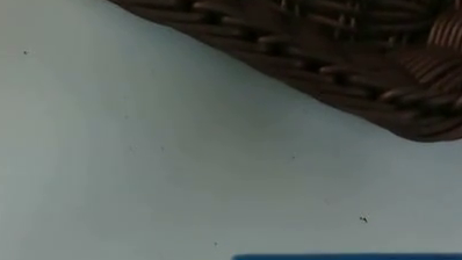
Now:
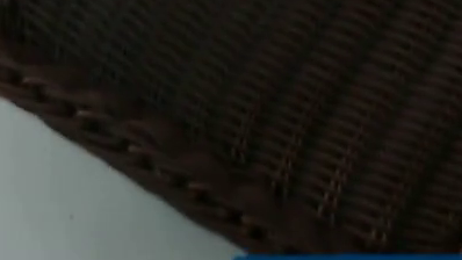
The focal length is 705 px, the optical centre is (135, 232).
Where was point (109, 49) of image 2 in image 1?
out of view
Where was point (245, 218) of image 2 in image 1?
[197, 4]
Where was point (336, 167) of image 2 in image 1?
out of view
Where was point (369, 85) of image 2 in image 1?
out of view
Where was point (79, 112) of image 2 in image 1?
out of view
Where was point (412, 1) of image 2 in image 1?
out of view
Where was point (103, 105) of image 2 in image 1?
out of view
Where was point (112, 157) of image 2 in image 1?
out of view
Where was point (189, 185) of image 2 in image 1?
out of view
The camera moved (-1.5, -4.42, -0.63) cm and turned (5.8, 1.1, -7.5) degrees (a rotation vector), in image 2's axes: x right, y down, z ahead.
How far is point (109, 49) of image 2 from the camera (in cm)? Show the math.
Same point in image 1: out of view, so can't triangulate
Depth ≈ 30.9 cm
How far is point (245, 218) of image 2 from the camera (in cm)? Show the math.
Same point in image 1: (197, 4)
Lens distortion: small
Corrected for the turn = (197, 4) rotated by (-5.8, -1.1, 7.5) degrees = (206, 90)
Parallax in y = 90 − 218 = -128 px
Pixels from centre = 90 − 232 = -142 px
Depth = (focal length × move down − pixels from centre × move ahead) / parallax = (705 × (-4.42) − (-142) × (-0.63)) / (-128) = (-3116.1 − 89.46) / (-128) = -3205.56 / (-128) = 25.0 cm
